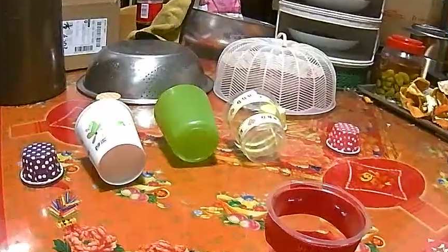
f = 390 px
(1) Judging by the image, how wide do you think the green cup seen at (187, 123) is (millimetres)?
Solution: 63 mm
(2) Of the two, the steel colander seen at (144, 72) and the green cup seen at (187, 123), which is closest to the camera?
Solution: the green cup
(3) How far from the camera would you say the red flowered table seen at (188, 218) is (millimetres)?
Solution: 364 mm
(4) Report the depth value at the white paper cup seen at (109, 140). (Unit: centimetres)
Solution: 36.7 cm
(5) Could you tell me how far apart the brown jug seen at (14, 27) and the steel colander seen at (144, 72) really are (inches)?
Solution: 9.2 in
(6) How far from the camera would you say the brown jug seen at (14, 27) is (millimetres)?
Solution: 510 mm
